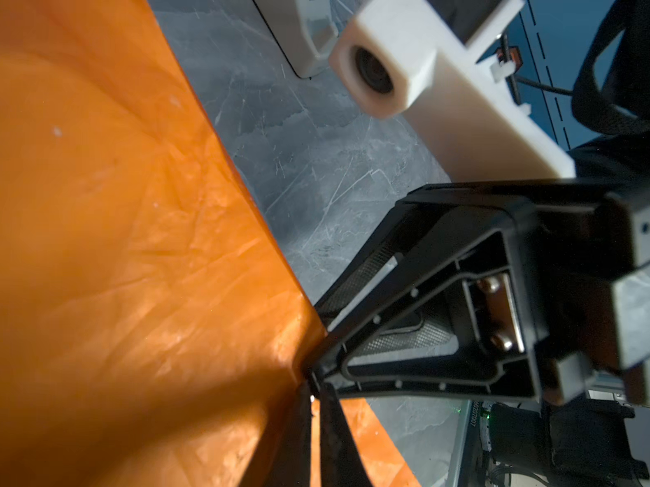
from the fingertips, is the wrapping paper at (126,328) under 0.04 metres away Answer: no
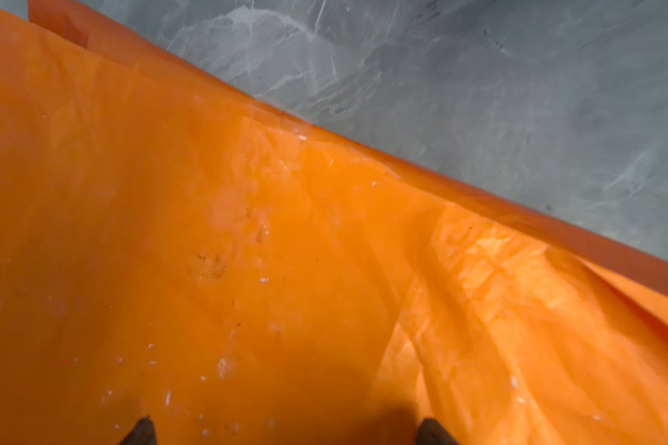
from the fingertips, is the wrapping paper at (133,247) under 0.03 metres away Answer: no
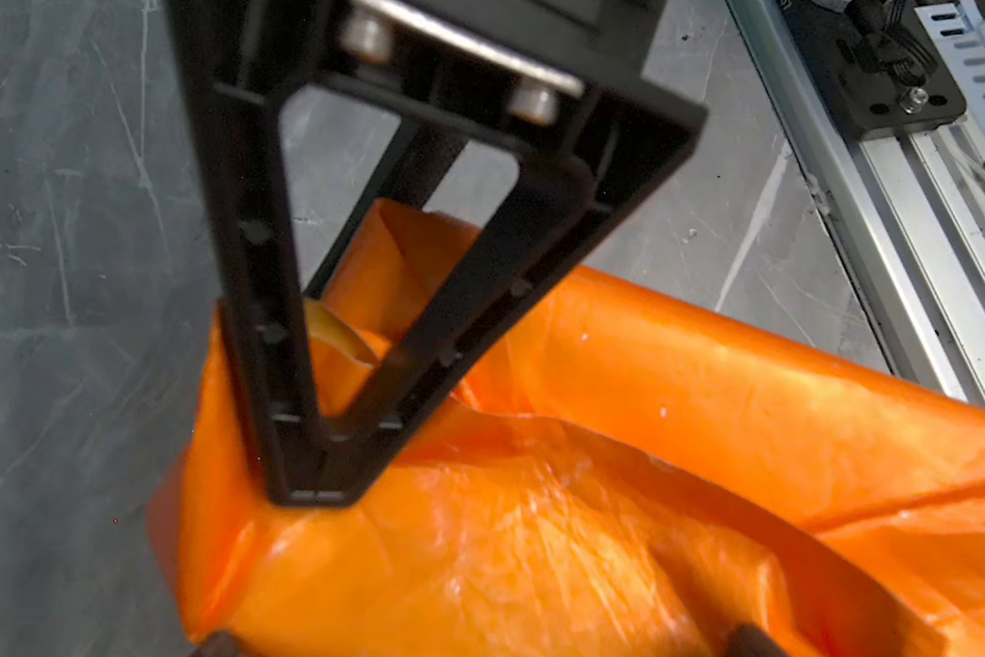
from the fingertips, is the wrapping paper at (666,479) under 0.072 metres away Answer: yes
